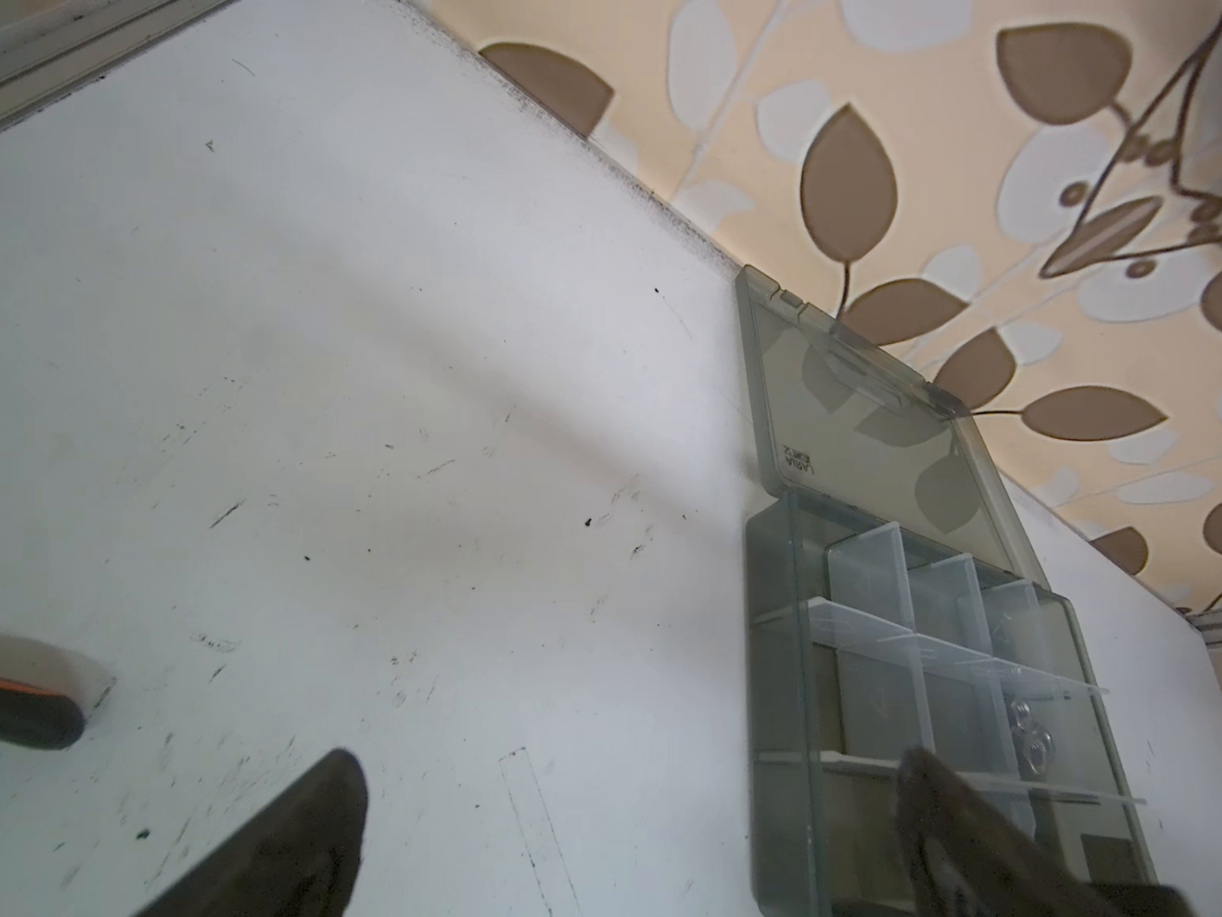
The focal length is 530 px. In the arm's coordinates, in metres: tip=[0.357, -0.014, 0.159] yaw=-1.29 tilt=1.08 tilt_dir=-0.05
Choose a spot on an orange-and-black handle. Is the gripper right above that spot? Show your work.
Orange-and-black handle: at (10, 711)
Going straight down, the gripper lands at: (431, 792)
Error right in the picture ≈ -0.121 m
Error up in the picture ≈ 0.017 m
Picture right, in the arm's axes = (cos(yaw), sin(yaw)) = (cos(-1.29), sin(-1.29)) = (0.277, -0.961)
Picture up, in the arm's axes = (-sin(yaw), cos(yaw)) = (0.961, 0.277)
Move = error right * picture right + error up * picture up = -0.121 * (0.277, -0.961) + 0.017 * (0.961, 0.277) = (-0.017, 0.121) m
New position = tip + move = (0.357, -0.014) + (-0.017, 0.121) = (0.340, 0.107) m
Distance to move = sqrt((-0.017)^2 + 0.121^2) = 0.122 m
Lined up (within 0.02 m)? 0.122 >= 0.02, so no
